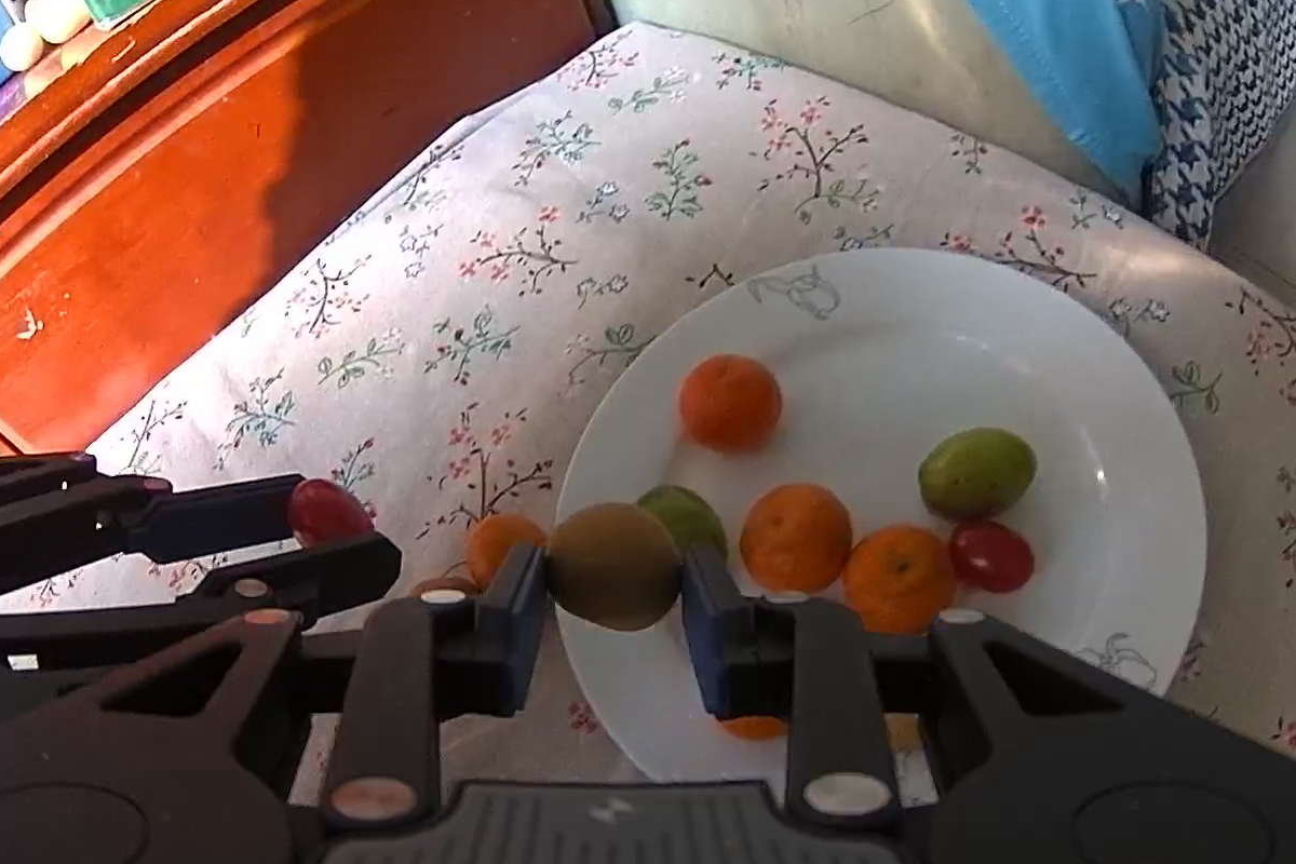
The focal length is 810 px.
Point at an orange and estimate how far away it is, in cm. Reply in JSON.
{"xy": [796, 536], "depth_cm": 21.2}
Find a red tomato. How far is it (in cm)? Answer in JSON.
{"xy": [995, 561], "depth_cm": 19.6}
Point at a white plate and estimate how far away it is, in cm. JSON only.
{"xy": [892, 351], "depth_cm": 26.3}
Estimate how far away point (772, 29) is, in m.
0.376
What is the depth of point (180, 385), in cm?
38.1
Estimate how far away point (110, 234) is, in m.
0.344
